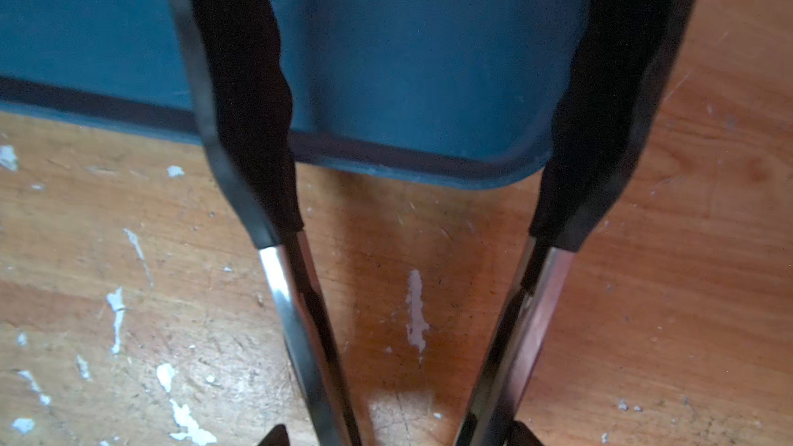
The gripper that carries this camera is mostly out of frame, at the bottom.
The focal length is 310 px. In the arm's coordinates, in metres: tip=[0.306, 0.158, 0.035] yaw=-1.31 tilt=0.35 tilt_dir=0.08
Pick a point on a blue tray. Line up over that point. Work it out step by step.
Blue tray: pixel (426, 79)
Spot straight below the gripper: (397, 398)
Offset right in the picture ~ 0.008 m
Offset up in the picture ~ 0.105 m
Picture right, in the arm's axes = (cos(yaw), sin(yaw)) = (cos(-1.31), sin(-1.31)) = (0.258, -0.966)
Picture up, in the arm's axes = (-sin(yaw), cos(yaw)) = (0.966, 0.258)
Move = offset right * picture right + offset up * picture up = 0.008 * (0.258, -0.966) + 0.105 * (0.966, 0.258) = (0.103, 0.019) m
Goal = tip + move = (0.306, 0.158) + (0.103, 0.019) = (0.409, 0.177) m
Distance to move = sqrt(0.103**2 + 0.019**2) = 0.105 m
Lined up already (within 0.02 m)? 0.105 >= 0.02, so no
